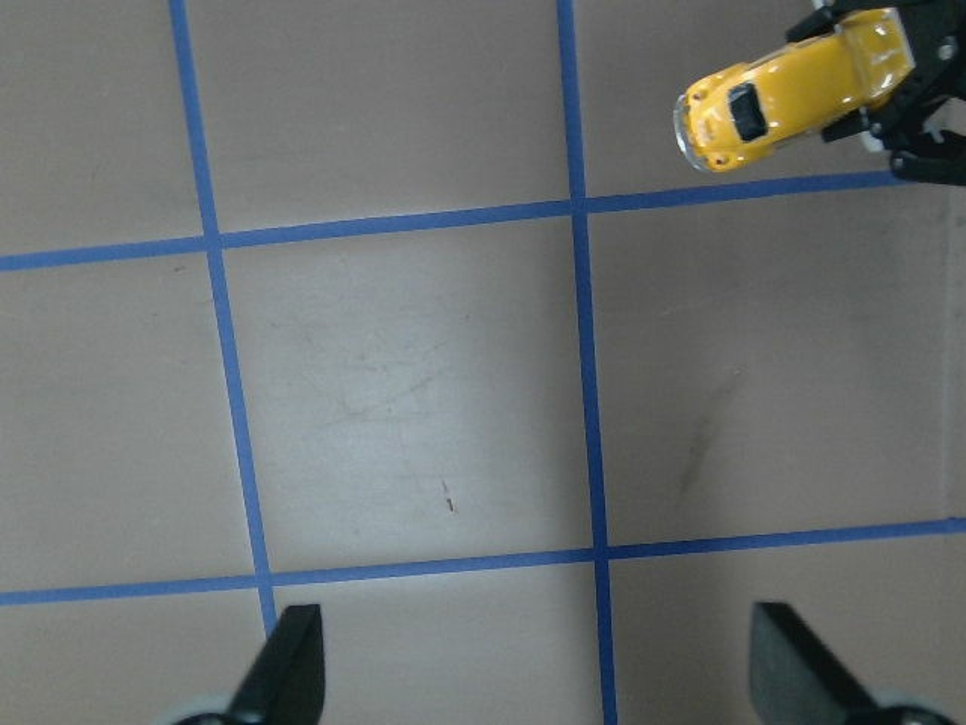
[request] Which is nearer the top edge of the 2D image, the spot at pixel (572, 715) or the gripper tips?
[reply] The gripper tips are nearer the top of the 2D image than the spot at pixel (572, 715).
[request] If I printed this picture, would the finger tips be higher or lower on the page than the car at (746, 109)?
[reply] The finger tips are lower in the picture.
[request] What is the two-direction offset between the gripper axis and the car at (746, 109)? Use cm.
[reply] Move 10.3 centimeters right and 15.5 centimeters up.
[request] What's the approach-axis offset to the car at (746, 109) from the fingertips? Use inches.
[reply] 6.6 inches more.
